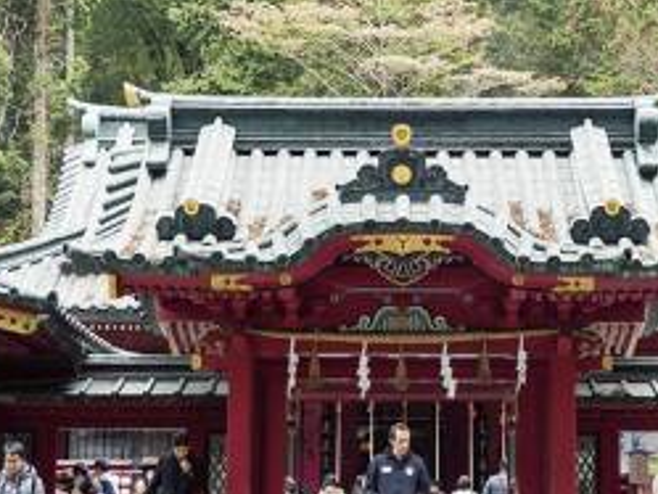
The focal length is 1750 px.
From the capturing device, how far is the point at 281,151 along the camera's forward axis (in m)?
22.3

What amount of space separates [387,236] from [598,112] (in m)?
6.93

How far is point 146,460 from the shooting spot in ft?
73.1

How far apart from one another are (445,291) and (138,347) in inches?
214

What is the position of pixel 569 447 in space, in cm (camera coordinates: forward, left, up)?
(1794, -247, -206)

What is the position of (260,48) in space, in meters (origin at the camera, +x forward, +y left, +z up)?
(42.70, 1.67, 4.83)

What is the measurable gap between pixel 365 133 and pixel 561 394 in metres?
5.77

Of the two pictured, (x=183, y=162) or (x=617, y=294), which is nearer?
(x=617, y=294)

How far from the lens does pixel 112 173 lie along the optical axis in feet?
74.4

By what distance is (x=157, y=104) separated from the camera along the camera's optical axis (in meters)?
23.2

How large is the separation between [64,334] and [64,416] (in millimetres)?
1968

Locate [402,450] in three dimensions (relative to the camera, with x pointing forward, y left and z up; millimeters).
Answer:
(16020, -678, -1857)

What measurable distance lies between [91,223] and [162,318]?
12.7ft

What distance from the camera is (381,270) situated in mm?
17616

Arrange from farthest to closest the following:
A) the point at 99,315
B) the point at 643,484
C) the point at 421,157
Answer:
the point at 643,484
the point at 99,315
the point at 421,157

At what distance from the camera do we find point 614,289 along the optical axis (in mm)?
16987

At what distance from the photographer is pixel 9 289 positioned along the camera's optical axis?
18243mm

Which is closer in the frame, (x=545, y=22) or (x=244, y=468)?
(x=244, y=468)

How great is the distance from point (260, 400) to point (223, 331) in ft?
3.09

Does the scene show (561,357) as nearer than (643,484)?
Yes

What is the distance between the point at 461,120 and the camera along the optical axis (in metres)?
22.6

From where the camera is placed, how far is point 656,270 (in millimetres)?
16465

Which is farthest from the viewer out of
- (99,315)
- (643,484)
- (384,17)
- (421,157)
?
(384,17)
